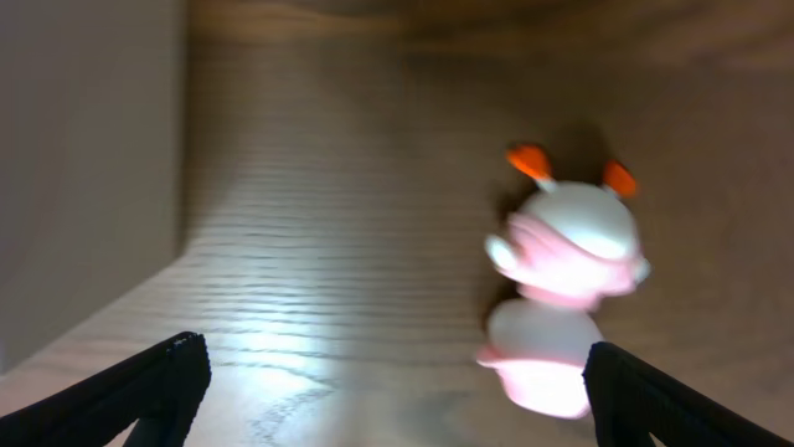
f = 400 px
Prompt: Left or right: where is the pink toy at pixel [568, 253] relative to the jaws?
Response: right

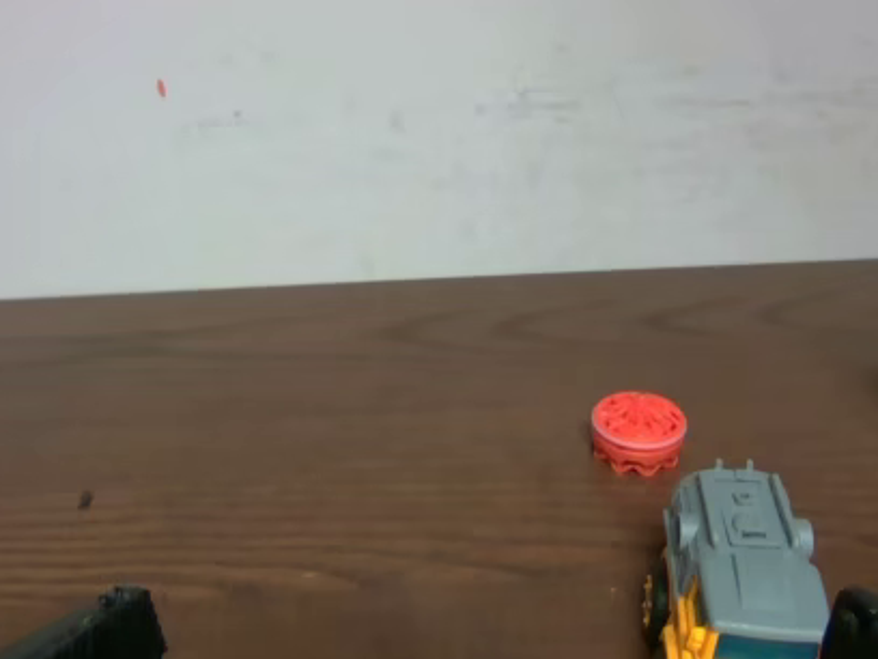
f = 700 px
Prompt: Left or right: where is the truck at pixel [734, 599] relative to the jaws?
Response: right

